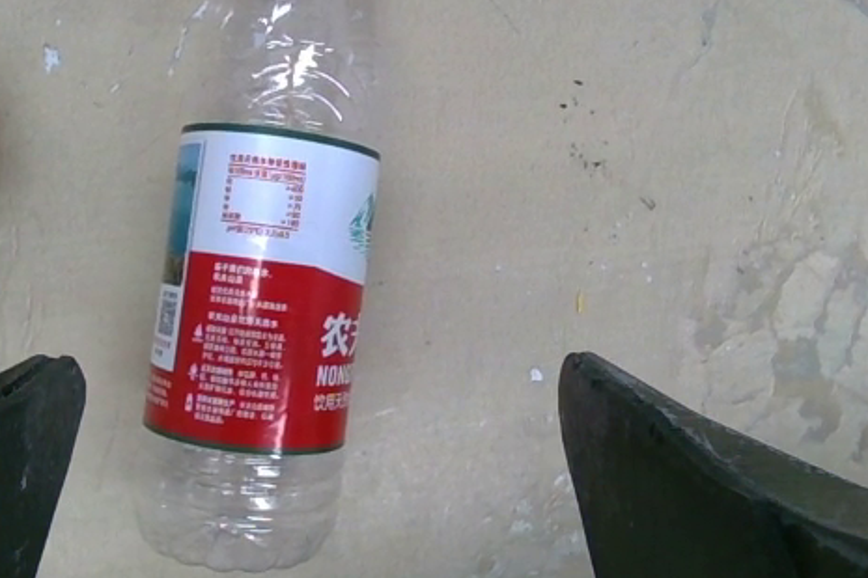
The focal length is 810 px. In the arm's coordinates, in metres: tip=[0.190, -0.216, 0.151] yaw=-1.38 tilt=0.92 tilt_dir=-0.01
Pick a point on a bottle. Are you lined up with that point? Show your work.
Bottle: at (277, 166)
Spot straight below the gripper: (257, 338)
Error right in the picture ~ 0.005 m
Error up in the picture ~ 0.047 m
Picture right, in the arm's axes = (cos(yaw), sin(yaw)) = (cos(-1.38), sin(-1.38)) = (0.190, -0.982)
Picture up, in the arm's axes = (-sin(yaw), cos(yaw)) = (0.982, 0.190)
Move = error right * picture right + error up * picture up = 0.005 * (0.190, -0.982) + 0.047 * (0.982, 0.190) = (0.047, 0.004) m
Goal = tip + move = (0.190, -0.216) + (0.047, 0.004) = (0.237, -0.212) m
Length of the move = sqrt(0.047**2 + 0.004**2) = 0.047 m
Lined up (within 0.02 m)? 0.047 >= 0.02, so no
